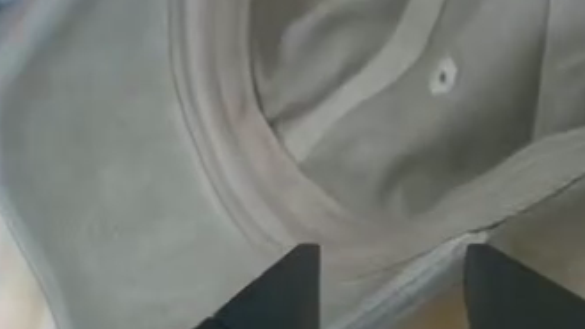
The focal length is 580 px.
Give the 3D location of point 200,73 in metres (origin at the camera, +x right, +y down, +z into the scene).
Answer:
(-0.026, -0.026, 0.171)

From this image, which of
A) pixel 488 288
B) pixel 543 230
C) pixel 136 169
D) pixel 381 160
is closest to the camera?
pixel 488 288

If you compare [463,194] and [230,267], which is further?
[230,267]

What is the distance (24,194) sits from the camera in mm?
182

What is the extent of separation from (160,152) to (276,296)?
0.339 ft

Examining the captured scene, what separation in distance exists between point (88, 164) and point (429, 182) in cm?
10.3

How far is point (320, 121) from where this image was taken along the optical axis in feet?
0.559

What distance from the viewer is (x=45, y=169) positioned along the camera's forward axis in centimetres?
18.1

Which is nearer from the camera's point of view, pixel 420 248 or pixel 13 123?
pixel 420 248

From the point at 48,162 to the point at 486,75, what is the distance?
0.131 m

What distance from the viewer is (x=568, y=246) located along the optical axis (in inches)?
5.29

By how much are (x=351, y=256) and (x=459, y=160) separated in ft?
0.128

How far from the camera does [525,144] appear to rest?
14.6 cm

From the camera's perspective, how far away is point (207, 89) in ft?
0.563

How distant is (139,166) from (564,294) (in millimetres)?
130

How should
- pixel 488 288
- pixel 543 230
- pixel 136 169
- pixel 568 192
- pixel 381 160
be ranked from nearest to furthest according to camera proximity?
pixel 488 288 < pixel 568 192 < pixel 543 230 < pixel 381 160 < pixel 136 169

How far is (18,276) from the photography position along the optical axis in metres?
0.231

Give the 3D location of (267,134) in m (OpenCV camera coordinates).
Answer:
(-0.007, -0.009, 0.174)

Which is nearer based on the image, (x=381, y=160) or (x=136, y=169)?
(x=381, y=160)

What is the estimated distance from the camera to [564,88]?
0.143 metres

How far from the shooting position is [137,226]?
0.176m

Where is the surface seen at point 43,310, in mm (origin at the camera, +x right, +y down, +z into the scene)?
(-89, 53, 215)
